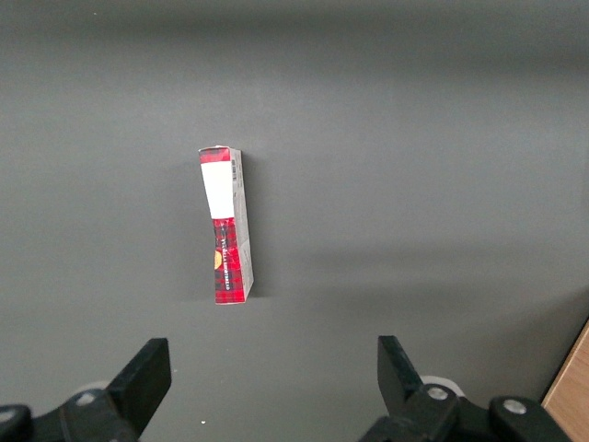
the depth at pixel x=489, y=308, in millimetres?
roughly 562 millimetres

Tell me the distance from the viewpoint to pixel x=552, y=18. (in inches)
roughly 19.0 inches

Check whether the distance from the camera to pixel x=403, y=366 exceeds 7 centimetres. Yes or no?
yes

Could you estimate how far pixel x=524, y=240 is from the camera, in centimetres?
roughly 54.2 centimetres

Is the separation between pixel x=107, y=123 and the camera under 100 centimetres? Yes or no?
yes

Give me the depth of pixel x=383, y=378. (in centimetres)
roughly 12.8 centimetres

